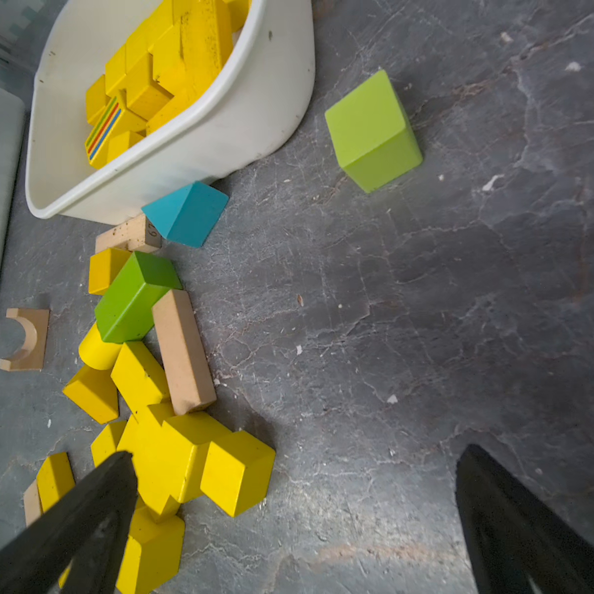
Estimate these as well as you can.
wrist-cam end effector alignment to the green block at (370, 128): 3.2 centimetres right, 8.1 centimetres up.
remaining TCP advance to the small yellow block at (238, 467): 4.7 centimetres.
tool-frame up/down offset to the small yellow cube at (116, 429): 11.0 centimetres down.
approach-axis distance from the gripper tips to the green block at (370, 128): 9.0 centimetres.
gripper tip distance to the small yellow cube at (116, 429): 20.4 centimetres.
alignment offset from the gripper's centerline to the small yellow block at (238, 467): 2.7 centimetres left, 5.8 centimetres down.
